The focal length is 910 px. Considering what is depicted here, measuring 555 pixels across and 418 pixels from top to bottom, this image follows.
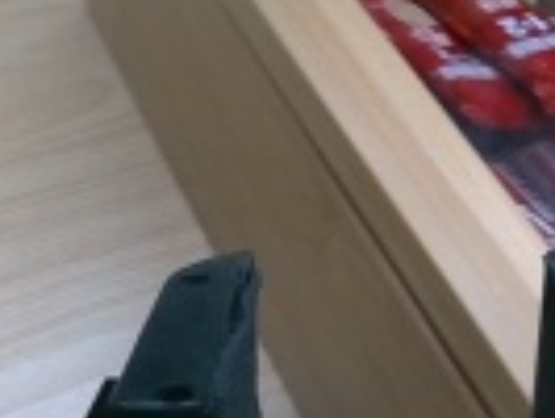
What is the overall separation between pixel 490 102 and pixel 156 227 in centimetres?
10.8

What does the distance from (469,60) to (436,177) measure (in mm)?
59

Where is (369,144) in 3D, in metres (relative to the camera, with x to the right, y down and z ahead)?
(0.018, -0.012, 0.179)

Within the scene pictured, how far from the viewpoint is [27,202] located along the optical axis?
0.267 metres

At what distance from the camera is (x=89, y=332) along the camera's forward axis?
24.2 centimetres

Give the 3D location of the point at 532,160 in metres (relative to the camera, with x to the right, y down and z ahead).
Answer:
(0.061, -0.011, 0.217)

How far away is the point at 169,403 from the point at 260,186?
0.152m

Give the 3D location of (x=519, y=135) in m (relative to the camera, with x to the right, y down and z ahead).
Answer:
(0.056, -0.017, 0.210)

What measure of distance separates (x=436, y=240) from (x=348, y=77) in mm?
45

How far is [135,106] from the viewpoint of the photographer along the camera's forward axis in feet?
0.984

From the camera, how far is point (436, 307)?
16.4cm

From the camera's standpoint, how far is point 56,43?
1.028 feet

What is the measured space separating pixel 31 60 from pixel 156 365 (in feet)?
0.803

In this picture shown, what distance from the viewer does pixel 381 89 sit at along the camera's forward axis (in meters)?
0.190

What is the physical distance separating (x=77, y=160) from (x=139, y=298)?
0.177 feet

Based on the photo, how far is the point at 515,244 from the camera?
168 mm

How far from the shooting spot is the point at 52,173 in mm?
275

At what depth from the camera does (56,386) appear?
9.04 inches
